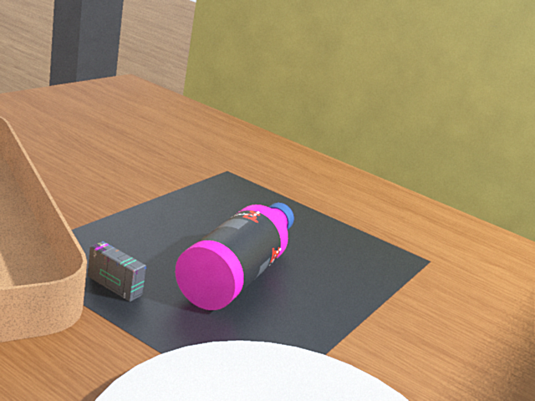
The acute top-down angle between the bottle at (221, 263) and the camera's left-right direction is 65 degrees.
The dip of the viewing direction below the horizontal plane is 24 degrees.
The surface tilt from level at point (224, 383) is 17 degrees.
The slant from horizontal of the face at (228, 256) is 31 degrees.
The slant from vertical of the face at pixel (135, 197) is 90 degrees.
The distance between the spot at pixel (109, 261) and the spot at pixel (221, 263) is 0.096 m.
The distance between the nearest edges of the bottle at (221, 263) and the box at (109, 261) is 0.025 m.
